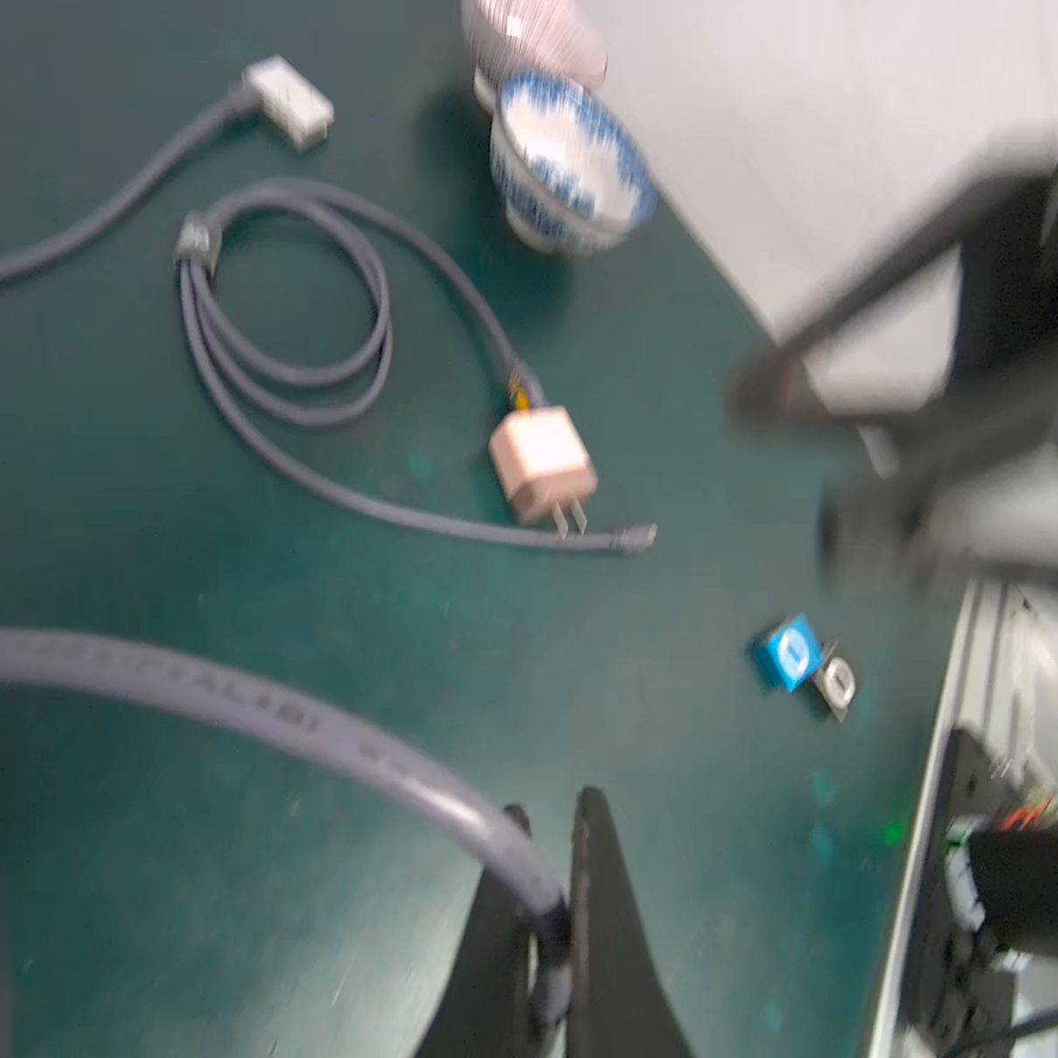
Query: Report the depth value at the pale pink wall charger. Answer in inches. Reply in plain English.
Result: It's about 11.5in away.
Query: Is the breadth of the pale pink wall charger smaller than 1.4in? Reply YES or NO.
Result: NO
